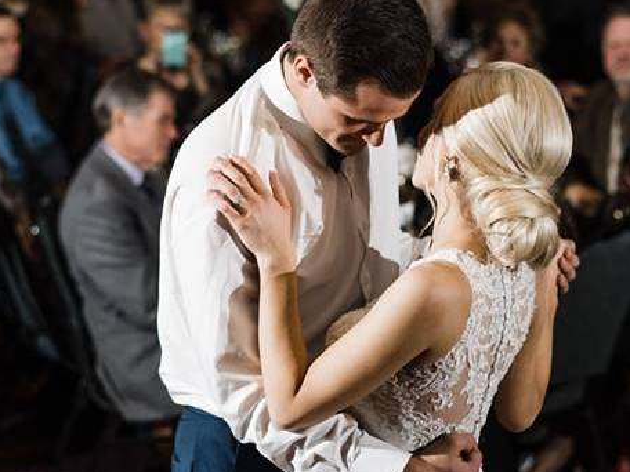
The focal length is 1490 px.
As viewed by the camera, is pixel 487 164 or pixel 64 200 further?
pixel 64 200

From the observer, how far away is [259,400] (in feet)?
6.65

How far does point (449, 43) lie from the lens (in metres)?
6.26

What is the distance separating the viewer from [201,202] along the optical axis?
6.44 ft

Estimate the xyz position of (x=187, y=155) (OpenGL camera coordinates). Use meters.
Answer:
(-0.17, 0.11, -2.02)

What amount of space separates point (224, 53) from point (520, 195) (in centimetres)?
567

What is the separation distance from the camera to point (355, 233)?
220 centimetres

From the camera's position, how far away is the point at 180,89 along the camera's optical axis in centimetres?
582

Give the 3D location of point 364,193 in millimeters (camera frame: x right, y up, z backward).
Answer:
(73, 63, -2228)

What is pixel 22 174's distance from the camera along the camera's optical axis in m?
5.68

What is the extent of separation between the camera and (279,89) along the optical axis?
6.74ft

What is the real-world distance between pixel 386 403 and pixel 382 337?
7.3 inches

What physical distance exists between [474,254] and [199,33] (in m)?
4.94

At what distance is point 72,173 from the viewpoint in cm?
634

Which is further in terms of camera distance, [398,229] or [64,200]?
[64,200]

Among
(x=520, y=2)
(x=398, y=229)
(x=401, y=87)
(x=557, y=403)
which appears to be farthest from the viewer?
(x=520, y=2)

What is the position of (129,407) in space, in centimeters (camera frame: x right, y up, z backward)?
(-48, -45, -386)

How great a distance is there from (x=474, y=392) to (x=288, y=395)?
296mm

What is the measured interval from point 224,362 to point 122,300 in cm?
199

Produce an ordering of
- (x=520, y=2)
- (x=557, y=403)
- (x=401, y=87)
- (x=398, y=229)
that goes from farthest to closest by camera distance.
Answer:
(x=520, y=2) > (x=557, y=403) > (x=398, y=229) > (x=401, y=87)

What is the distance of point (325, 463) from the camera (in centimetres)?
203

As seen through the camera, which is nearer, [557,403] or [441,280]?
[441,280]

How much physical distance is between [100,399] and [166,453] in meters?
0.75
